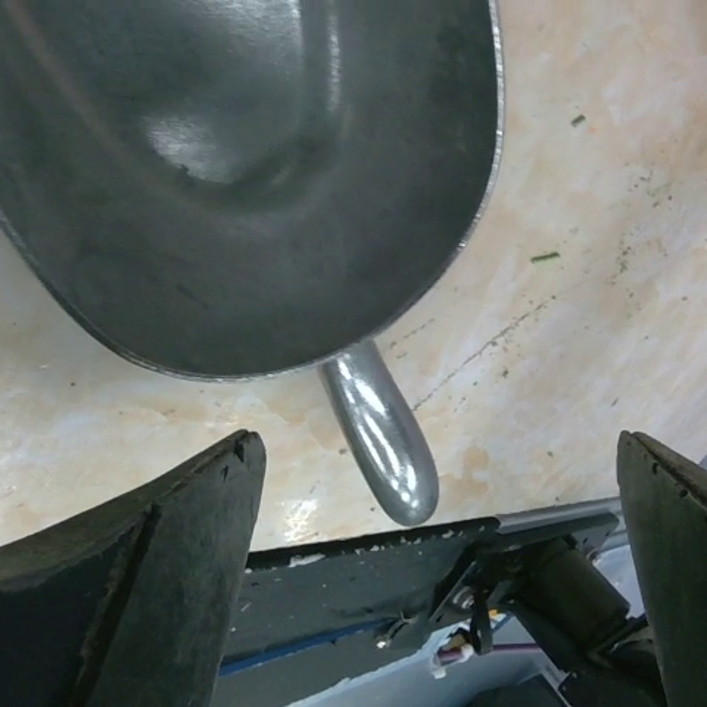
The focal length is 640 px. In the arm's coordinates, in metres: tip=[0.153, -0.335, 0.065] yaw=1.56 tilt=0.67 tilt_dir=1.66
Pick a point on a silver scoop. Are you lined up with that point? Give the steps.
Silver scoop: at (230, 177)
Where the gripper would land, going straight down: (391, 390)
Gap right in the image ≈ -0.016 m
Gap up in the image ≈ 0.051 m
Image right, in the arm's axes = (cos(yaw), sin(yaw)) = (cos(1.56), sin(1.56)) = (0.011, 1.000)
Image up, in the arm's axes = (-sin(yaw), cos(yaw)) = (-1.000, 0.011)
Move = gap right × image right + gap up × image up = -0.016 × (0.011, 1.000) + 0.051 × (-1.000, 0.011) = (-0.051, -0.015) m
Goal = tip + move = (0.153, -0.335) + (-0.051, -0.015) = (0.102, -0.350) m
Length of the move = √((-0.051)² + (-0.015)²) = 0.053 m
Lined up (within 0.02 m)? 0.053 ≥ 0.02, so no
